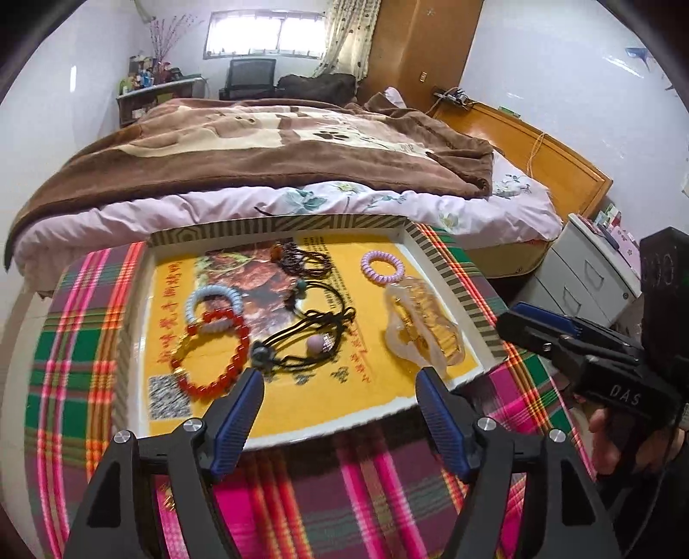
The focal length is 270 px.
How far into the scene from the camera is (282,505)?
0.446 feet

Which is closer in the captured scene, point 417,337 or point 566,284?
point 417,337

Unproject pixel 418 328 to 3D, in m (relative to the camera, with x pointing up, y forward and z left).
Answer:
(-0.021, 0.205, -0.061)

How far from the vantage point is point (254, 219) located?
27.5 centimetres

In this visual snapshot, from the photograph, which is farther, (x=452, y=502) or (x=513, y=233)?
(x=513, y=233)

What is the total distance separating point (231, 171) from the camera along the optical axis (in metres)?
0.507

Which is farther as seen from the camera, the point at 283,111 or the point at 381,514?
the point at 283,111

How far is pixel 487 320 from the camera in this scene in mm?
236

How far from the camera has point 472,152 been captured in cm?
95.8

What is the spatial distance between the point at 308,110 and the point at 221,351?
1.637 meters

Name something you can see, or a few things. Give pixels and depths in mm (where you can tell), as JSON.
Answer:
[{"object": "brown blanket", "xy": [267, 155], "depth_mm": 598}, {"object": "yellow-lined tray", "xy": [276, 225], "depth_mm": 291}, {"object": "purple coil tie", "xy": [383, 267]}, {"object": "dark bead bracelet", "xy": [302, 260]}, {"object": "blue coil tie", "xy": [213, 307]}, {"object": "red bead bracelet", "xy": [211, 356]}]

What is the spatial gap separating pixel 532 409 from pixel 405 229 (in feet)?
0.915

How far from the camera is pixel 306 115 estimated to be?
113.7cm

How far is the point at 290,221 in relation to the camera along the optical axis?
29.4 centimetres

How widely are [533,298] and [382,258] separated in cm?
92.3

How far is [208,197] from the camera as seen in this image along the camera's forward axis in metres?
0.436

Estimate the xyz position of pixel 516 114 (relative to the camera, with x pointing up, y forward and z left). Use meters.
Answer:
(1.161, 1.057, -1.085)

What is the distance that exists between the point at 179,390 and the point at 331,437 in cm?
12.2
